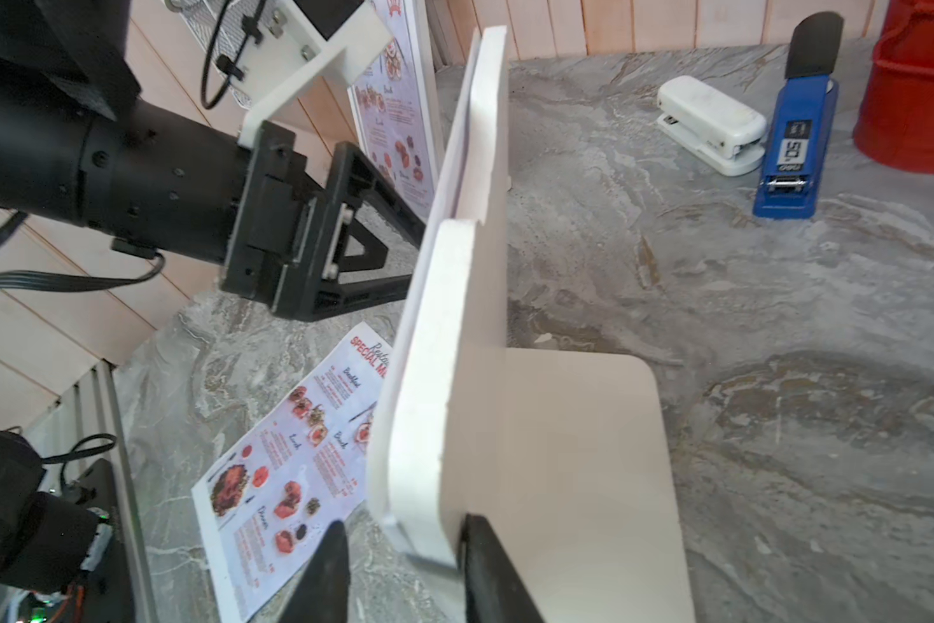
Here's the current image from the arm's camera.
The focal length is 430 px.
**Question:** In image terms, is the white stapler at 704,120 left of the end effector?
[1] No
[2] Yes
**Answer:** [1] No

**Question:** In image terms, is the menu sheet at 284,483 left of the end effector?
[1] No
[2] Yes
**Answer:** [2] Yes

**Question:** In image terms, is the blue stapler at 801,120 left of the end effector?
[1] No
[2] Yes
**Answer:** [1] No

**Question:** From the camera's perspective on the wrist, up or down to point at the blue stapler at 801,120?
[1] up
[2] down
**Answer:** [1] up

**Question:** How far ahead, along the approach direction, is the blue stapler at 801,120 from the gripper fingers?
[1] 25cm
[2] 17cm
[3] 12cm
[4] 9cm
**Answer:** [1] 25cm

**Question:** Would moving the gripper 26cm in its pointing direction leave it still before the menu sheet at 284,483?
[1] Yes
[2] No
**Answer:** [2] No

**Question:** Please estimate how far the white stapler at 704,120 lies ahead of the gripper tips along its pointing axis.
[1] 30cm
[2] 21cm
[3] 59cm
[4] 42cm
**Answer:** [1] 30cm

